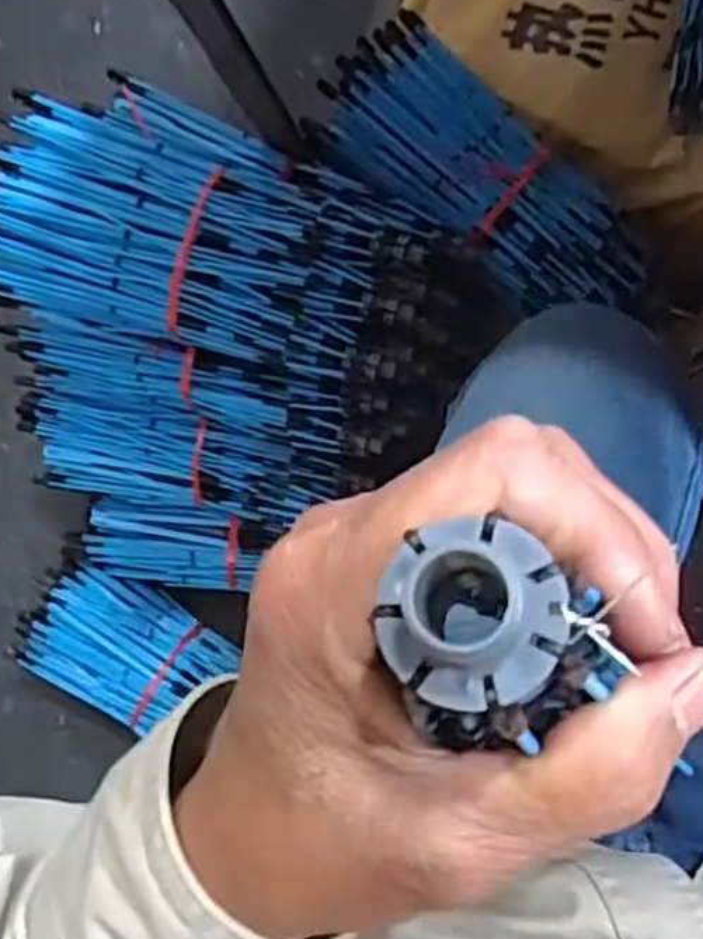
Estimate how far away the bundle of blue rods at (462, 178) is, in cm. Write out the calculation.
Edges: (352, 53), (625, 308)
Real size ≈ 30.1 cm
Size in the image = √((625 - 352)² + (308 - 53)²) = 374 px
Focal length ≈ 950 px
Distance = focal length × real size / size in the image = 950 × 30.1 / 374 = 76.5 cm
